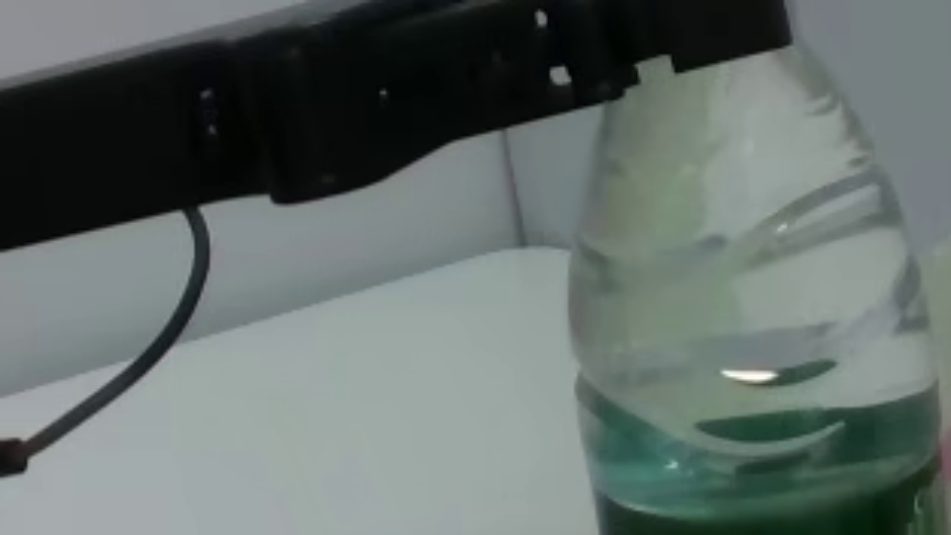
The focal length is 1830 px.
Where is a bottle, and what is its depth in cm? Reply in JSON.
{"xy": [748, 311], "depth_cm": 28.9}
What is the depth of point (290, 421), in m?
0.656
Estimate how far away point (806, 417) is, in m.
0.290
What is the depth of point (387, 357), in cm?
71.6
